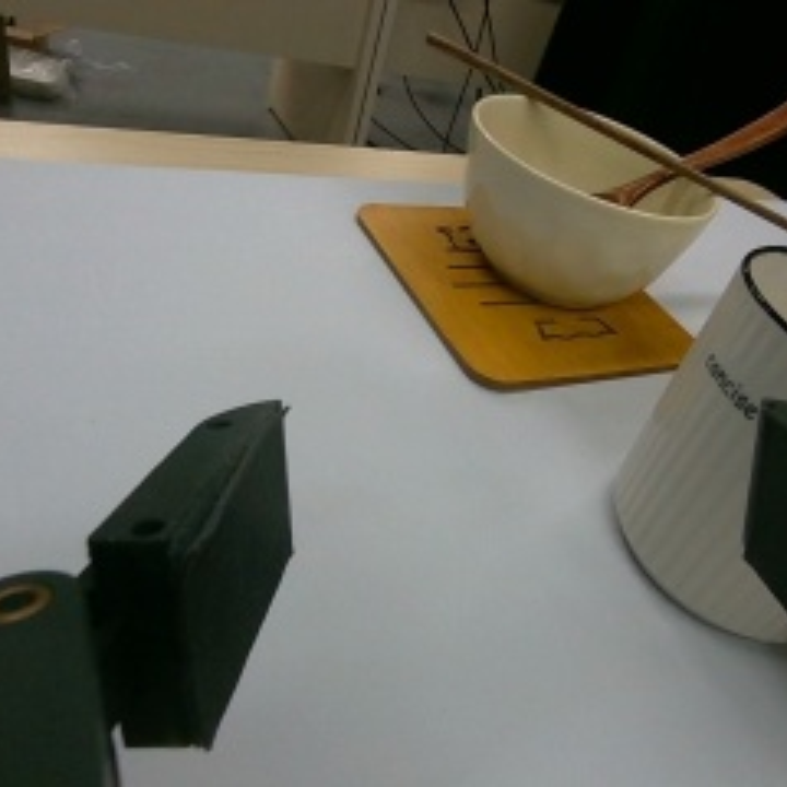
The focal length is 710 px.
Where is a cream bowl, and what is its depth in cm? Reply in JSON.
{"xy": [582, 250], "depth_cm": 29.8}
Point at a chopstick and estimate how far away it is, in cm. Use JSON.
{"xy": [778, 221], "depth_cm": 34.3}
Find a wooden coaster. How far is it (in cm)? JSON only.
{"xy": [523, 342], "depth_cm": 30.6}
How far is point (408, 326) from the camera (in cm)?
29.7
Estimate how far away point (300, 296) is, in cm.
29.0
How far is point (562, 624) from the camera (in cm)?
20.6
